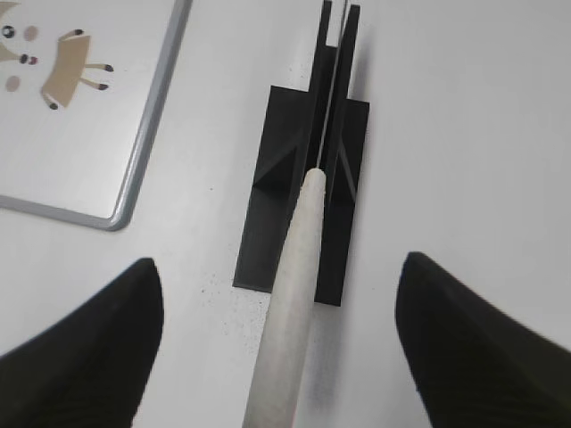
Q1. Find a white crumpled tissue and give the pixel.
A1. I can't tell, because I don't see any white crumpled tissue.

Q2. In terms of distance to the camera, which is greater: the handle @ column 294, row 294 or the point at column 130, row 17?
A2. the point at column 130, row 17

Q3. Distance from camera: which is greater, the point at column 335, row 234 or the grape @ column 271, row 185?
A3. I don't see any grape in this image.

